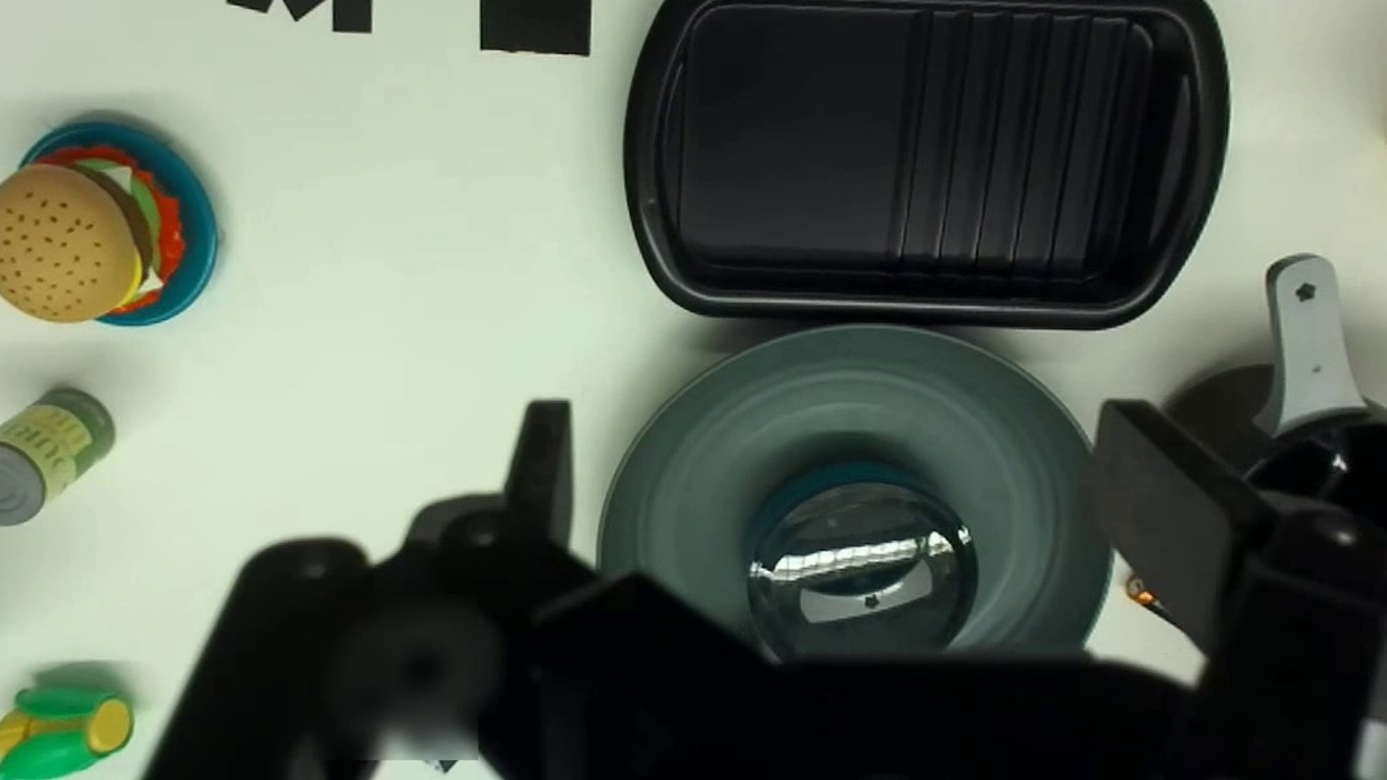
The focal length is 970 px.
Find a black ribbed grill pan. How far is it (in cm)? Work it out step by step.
Position in the image: (926, 148)
Opposite edges: (625, 135), (1224, 157)
Apparent span = sqrt((1224 - 625)^2 + (157 - 135)^2) = 599 px
Real span ≈ 25.7 cm
Depth = focal length * real span / apparent span = 970 * 25.7 / 599 = 41.6 cm
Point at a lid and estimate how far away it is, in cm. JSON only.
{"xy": [860, 536], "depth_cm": 46.5}
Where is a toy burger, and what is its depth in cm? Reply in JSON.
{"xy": [63, 240], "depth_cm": 40.7}
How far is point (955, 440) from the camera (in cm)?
48.9
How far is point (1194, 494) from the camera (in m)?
0.129
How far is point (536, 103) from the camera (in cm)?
44.8
